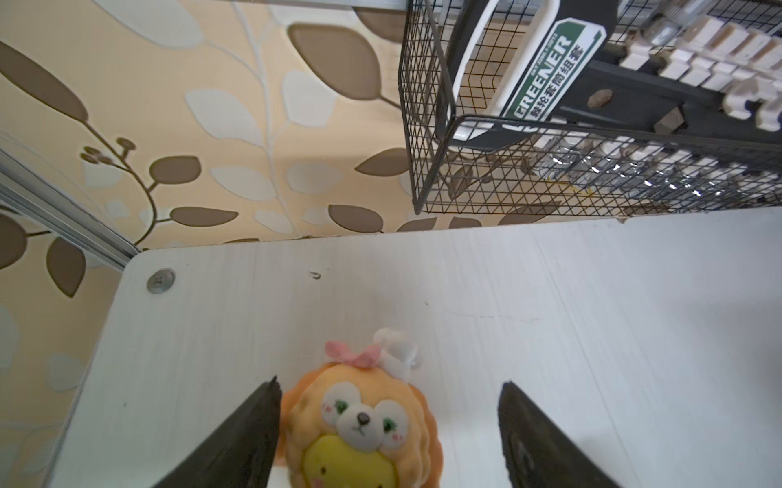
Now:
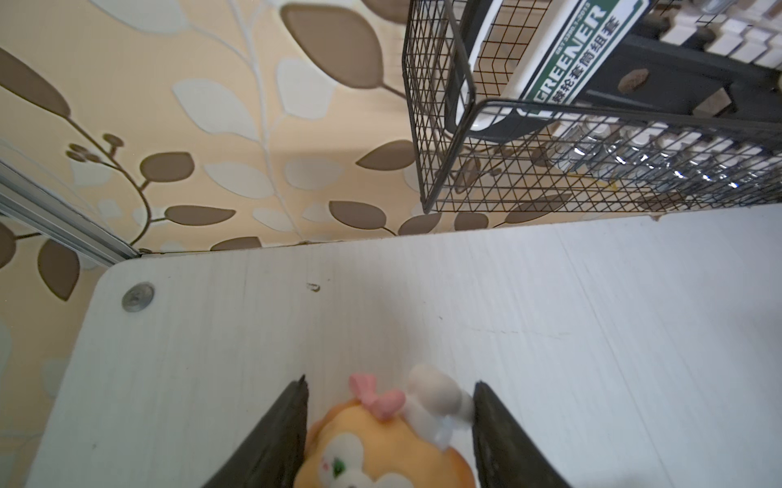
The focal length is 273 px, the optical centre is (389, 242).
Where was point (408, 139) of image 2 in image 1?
[403, 147]
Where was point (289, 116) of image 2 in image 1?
[293, 124]
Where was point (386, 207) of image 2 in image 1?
[383, 212]
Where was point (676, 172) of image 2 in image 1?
[645, 181]
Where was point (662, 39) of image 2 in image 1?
[621, 65]
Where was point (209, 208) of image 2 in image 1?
[213, 209]
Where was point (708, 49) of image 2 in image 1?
[660, 74]
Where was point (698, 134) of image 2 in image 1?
[661, 147]
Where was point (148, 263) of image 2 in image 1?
[169, 252]
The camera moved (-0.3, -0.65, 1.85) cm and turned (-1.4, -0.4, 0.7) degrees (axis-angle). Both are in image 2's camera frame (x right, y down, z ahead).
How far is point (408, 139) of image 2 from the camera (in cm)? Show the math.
Match in image 1: (403, 147)
Lens distortion: small
Corrected for the turn = (403, 147) rotated by (1.4, 0.4, -0.7) degrees = (404, 139)
Disparity in x = 404 − 408 = -4 px, too small to triangulate
Estimated depth ≈ 34.4 cm
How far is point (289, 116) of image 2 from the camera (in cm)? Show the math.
Match in image 1: (293, 124)
Lens distortion: small
Corrected for the turn = (293, 124) rotated by (1.4, 0.4, -0.7) degrees = (293, 117)
Disparity in x = 293 − 289 = 4 px, too small to triangulate
Estimated depth ≈ 30.3 cm
